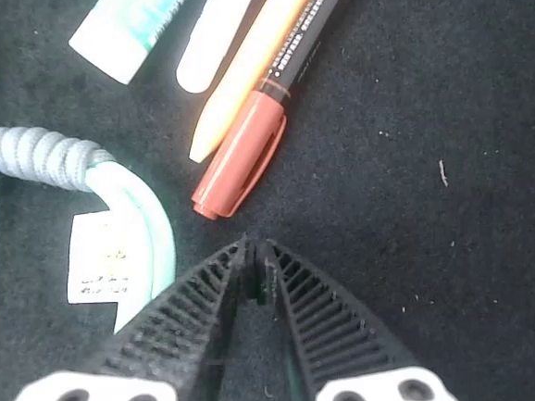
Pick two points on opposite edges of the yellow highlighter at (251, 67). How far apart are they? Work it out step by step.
Actual size ≈ 1.1 cm
Edge pixels: (233, 57), (263, 74)
Size in the image = √((263 − 233)² + (74 − 57)²) = 34 px
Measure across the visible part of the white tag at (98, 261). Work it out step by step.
Actual size ≈ 3.0 cm
Edge pixels: (98, 212), (98, 302)
Size in the image = 302 − 212 = 90 px
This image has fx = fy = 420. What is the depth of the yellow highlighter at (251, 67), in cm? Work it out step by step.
Depth = focal length × actual size / size in the image = 420 × 1.1 / 34 = 13.6 cm
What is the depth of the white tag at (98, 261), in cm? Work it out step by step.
Depth = focal length × actual size / size in the image = 420 × 3.0 / 90 = 14.0 cm
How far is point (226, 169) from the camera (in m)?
0.128
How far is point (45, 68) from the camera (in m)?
0.146
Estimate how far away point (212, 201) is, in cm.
12.8
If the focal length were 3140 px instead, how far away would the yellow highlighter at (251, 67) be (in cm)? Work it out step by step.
Depth = focal length × actual size / size in the image = 3140 × 1.1 / 34 = 101.6 cm
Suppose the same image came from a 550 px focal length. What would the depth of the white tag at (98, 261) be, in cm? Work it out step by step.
Depth = focal length × actual size / size in the image = 550 × 3.0 / 90 = 18.3 cm
